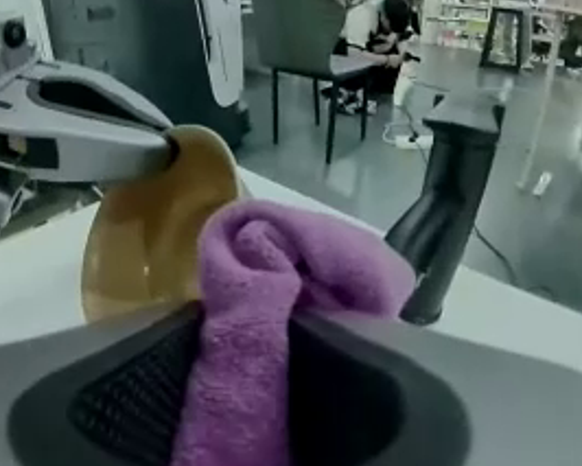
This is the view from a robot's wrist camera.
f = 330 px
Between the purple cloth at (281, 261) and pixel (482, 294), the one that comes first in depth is the purple cloth at (281, 261).
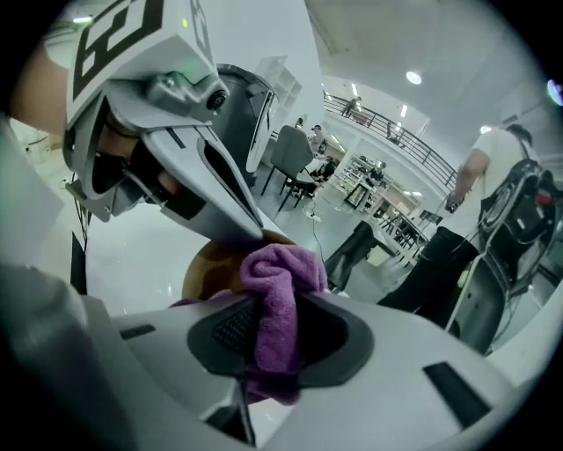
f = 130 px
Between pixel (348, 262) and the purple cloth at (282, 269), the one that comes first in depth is the purple cloth at (282, 269).
